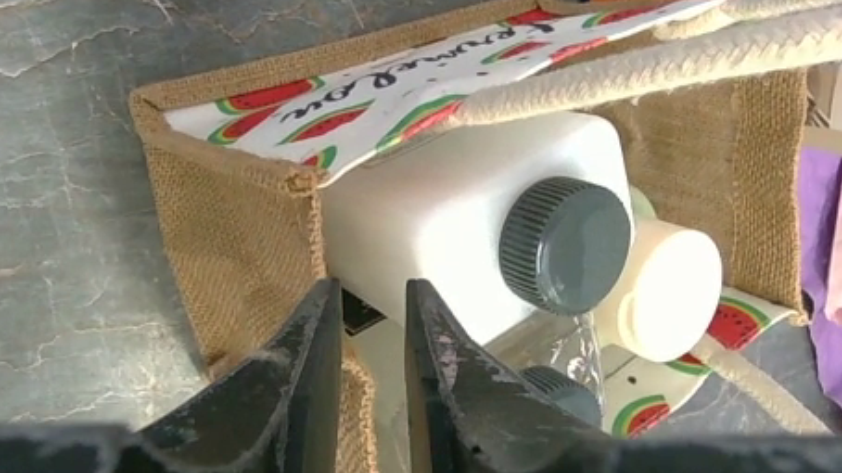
How far are the fingers' ends from the white bottle located at (509, 216), in m? Roughly is fine. Number only.
0.05

Give the along-axis distance from the fingertip plane to the canvas bag located at (711, 151). Give it in m. Roughly is fine. Number only.
0.14

How far forward is the grey ribbed cap located at (566, 230), measured from the fingertips along where the gripper points, in m? Roughly is fine. Number only.
0.03

Relative to where the hand is now, is the canvas bag located at (711, 151) left or right?
right

Please report the left/right offset of the grey ribbed cap located at (566, 230) from the gripper. Give it in m. Roughly is fine.
right by 0.05

